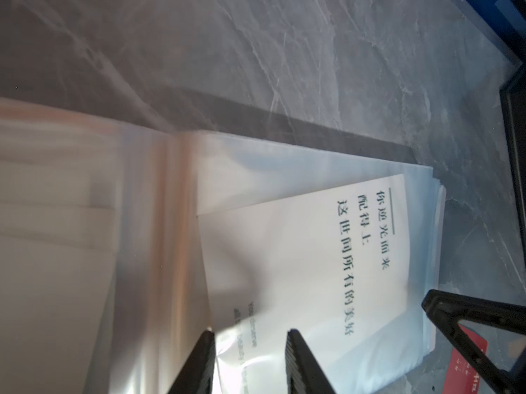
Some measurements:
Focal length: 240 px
### How much more must the gripper move forward for its fingers to be level with the red card at (461,384)?
around 8.6 cm

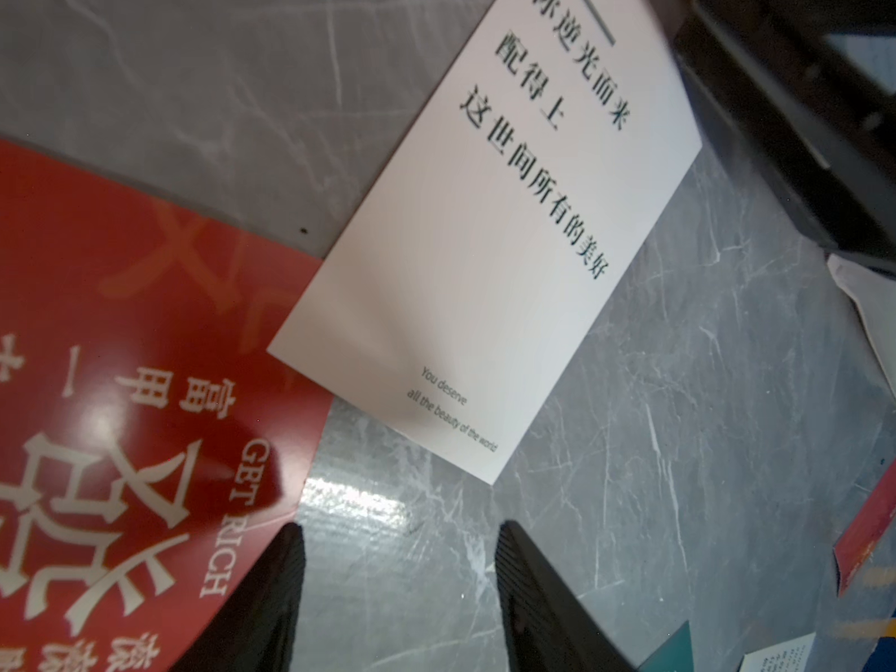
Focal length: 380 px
### How much more must the gripper move forward for its fingers to be level with the white card at (443,315)?
around 3.9 cm

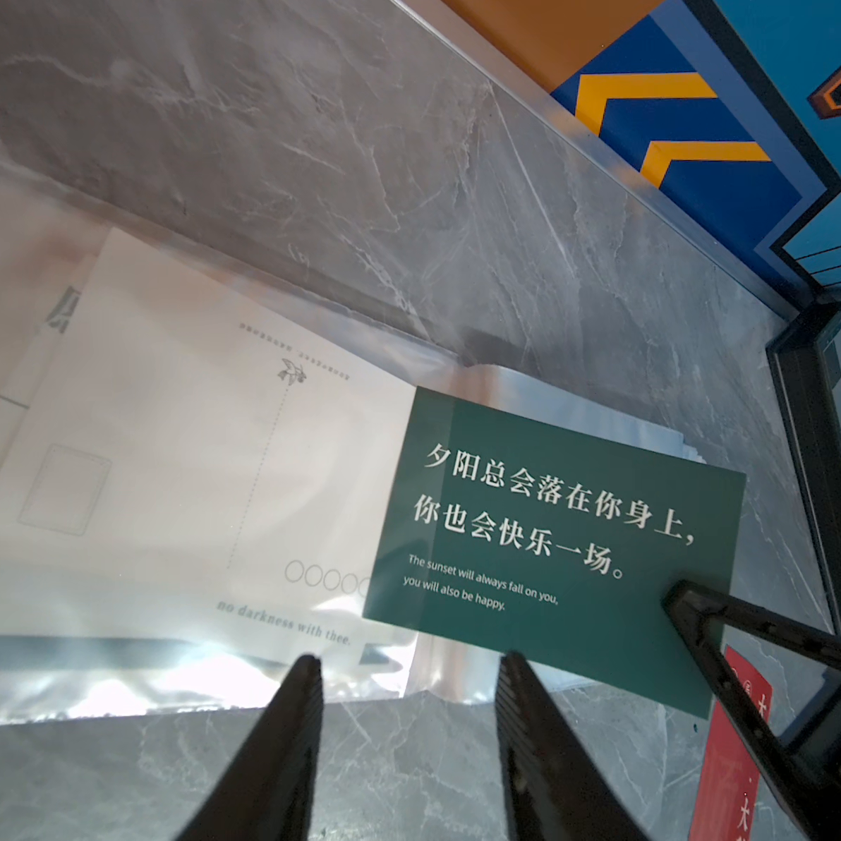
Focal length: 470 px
### How much more must the gripper move forward for its fingers to be level with the red card at (727,792)?
around 13.5 cm

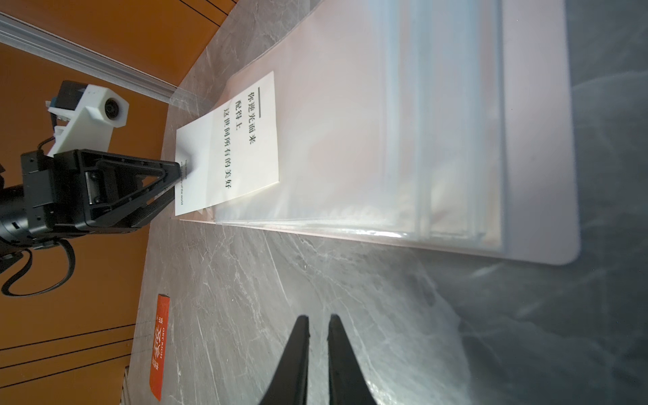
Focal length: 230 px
### How much more must the gripper move forward for its fingers to be level with the red card at (163,300)?
around 22.7 cm

